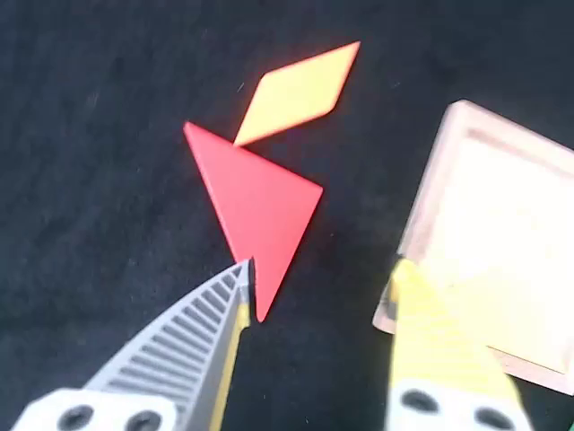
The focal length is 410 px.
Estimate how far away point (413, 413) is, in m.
0.072
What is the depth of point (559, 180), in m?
0.218
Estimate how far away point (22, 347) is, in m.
0.181
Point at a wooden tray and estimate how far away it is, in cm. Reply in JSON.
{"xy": [489, 233], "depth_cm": 21.4}
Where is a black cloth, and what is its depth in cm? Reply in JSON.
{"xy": [110, 233], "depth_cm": 18.6}
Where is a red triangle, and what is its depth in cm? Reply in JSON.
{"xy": [264, 204], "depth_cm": 19.6}
